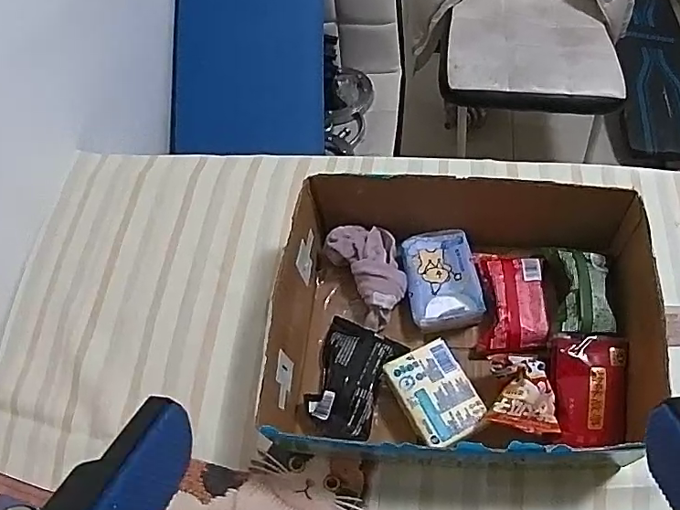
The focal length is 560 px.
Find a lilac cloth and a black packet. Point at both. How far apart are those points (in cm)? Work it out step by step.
Lilac cloth: pixel (363, 248), depth ~ 56.4 cm
Black packet: pixel (353, 355), depth ~ 52.3 cm
Offset in the image plane ~ 10.2 cm
Depth offset = 56.4 - 52.3 = 4.1 cm
Total distance = sqrt(offset in the image plane**2 + depth offset**2) = sqrt(10.2**2 + 4.1**2) = 11.0 cm
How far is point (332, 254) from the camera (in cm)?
57.2
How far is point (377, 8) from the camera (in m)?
1.099
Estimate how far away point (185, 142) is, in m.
0.995
